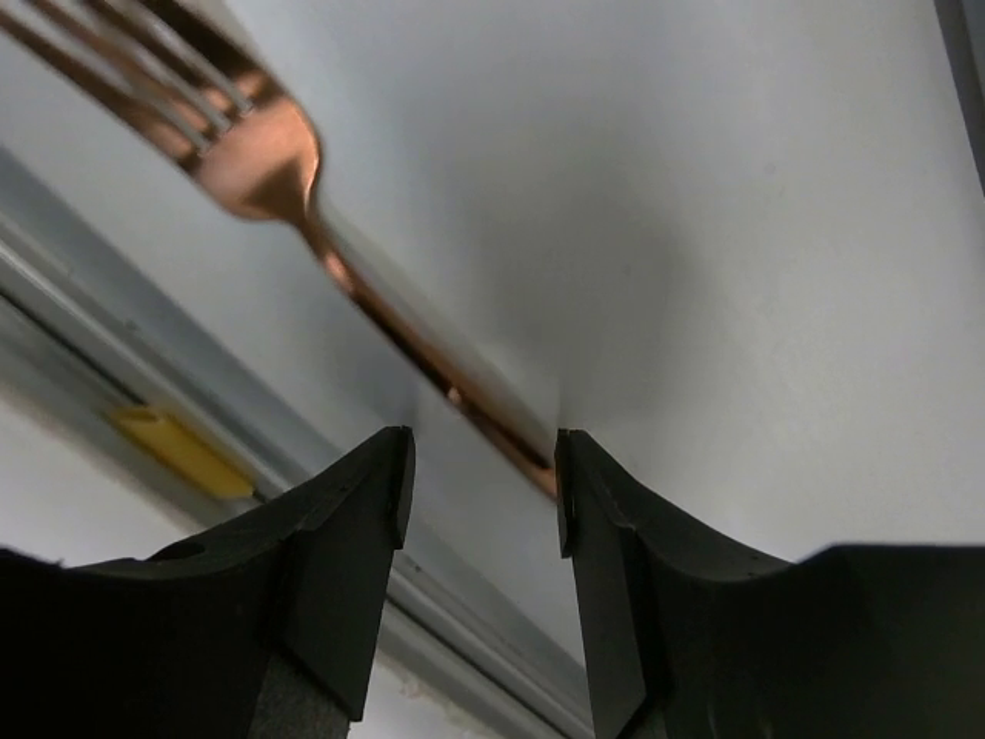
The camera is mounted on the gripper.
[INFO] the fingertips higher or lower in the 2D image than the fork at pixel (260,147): lower
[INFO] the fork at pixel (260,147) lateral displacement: left: 4.1 cm
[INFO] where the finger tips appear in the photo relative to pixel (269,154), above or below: below
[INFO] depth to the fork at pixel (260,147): 11.3 cm
